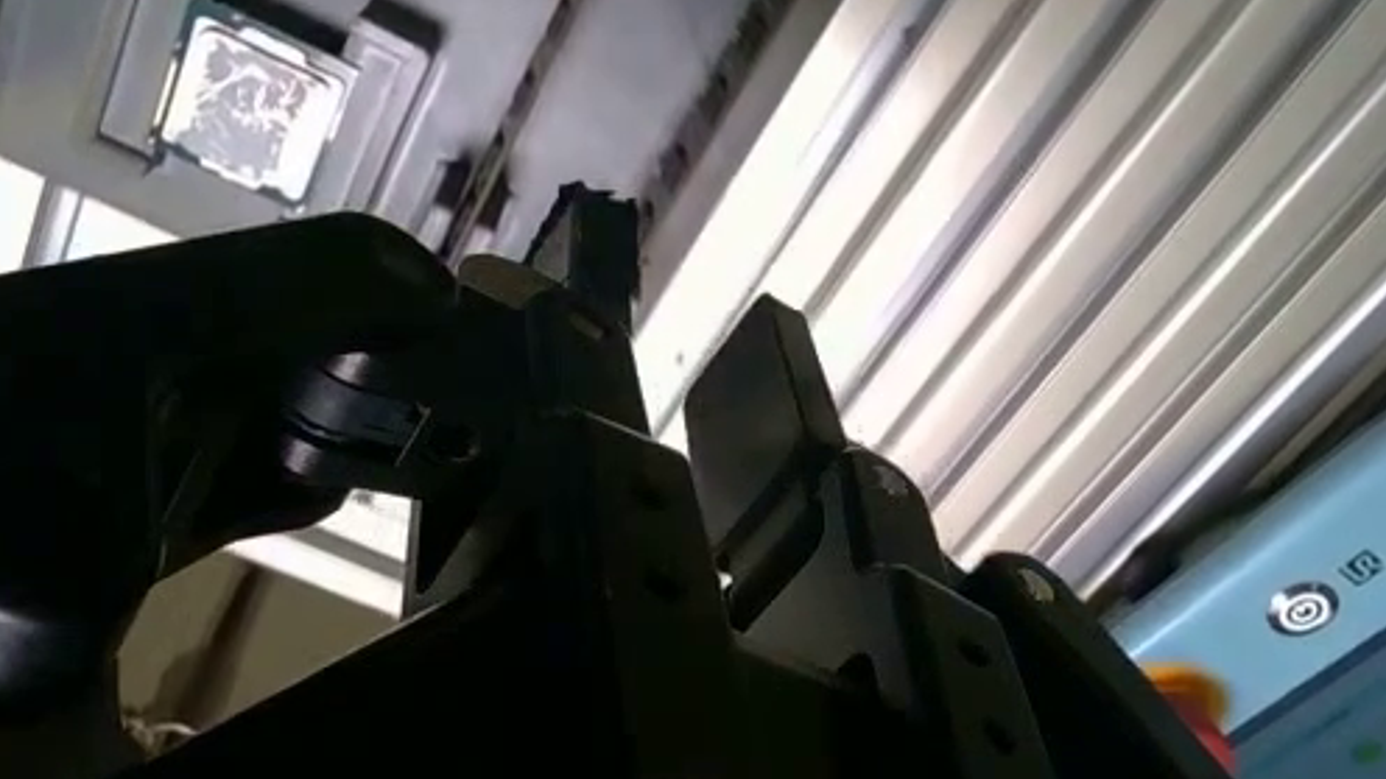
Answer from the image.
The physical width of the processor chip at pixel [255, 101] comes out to 3.5 cm.
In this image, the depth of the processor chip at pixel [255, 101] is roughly 23.8 cm.
